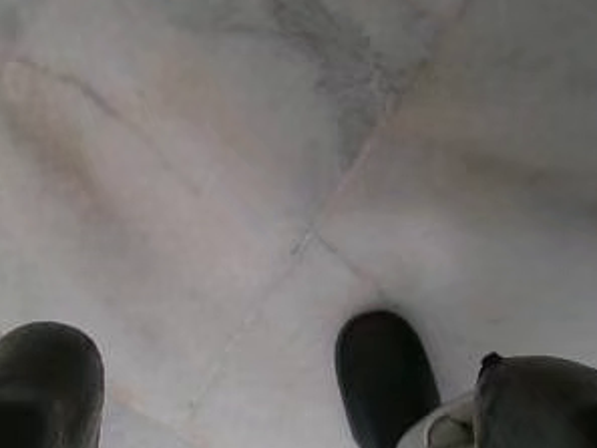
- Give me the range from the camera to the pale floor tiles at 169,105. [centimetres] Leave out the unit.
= 64.1
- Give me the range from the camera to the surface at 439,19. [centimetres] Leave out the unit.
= 64.0
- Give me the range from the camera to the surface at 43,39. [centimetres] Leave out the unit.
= 64.0
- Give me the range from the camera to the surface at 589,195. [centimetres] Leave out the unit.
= 64.9
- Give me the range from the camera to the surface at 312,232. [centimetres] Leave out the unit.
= 64.7
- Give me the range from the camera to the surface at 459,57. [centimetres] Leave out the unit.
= 64.0
